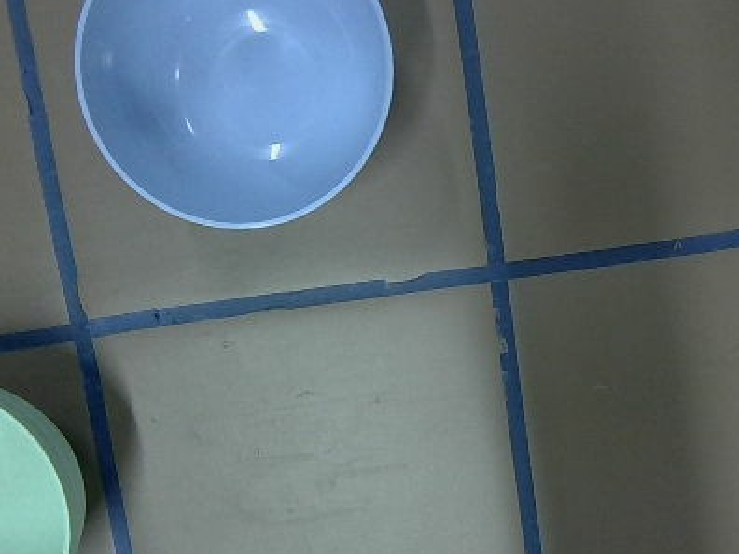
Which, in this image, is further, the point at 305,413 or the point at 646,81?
the point at 305,413

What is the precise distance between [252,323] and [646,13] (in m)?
0.28

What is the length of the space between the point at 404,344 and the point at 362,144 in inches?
5.00

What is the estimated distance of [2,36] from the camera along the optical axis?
50.4cm

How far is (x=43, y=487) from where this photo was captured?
1.683 feet

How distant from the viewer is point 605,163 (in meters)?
0.47

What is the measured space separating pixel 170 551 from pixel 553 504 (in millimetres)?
229

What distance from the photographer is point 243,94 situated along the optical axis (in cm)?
48.1

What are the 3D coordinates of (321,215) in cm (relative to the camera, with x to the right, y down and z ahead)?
(-2.6, -3.5, 49.4)

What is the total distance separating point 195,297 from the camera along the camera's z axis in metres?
0.51

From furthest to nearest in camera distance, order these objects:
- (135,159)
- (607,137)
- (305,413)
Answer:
(305,413) → (607,137) → (135,159)

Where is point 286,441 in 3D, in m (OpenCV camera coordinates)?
(-0.048, 0.096, 0.509)

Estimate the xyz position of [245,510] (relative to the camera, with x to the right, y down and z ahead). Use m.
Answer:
(-0.073, 0.138, 0.515)

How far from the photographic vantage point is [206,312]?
507 millimetres

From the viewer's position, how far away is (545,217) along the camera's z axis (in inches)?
18.93

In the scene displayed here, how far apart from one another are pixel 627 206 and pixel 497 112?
9.0 cm

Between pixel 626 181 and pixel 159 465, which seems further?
pixel 159 465

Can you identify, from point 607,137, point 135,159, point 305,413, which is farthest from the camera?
point 305,413

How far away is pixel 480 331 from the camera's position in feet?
1.61

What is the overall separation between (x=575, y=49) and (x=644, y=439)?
22.4 cm

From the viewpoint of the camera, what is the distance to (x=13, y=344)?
0.52 metres

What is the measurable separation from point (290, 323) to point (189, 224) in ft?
0.26

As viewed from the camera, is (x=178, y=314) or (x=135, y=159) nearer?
(x=135, y=159)
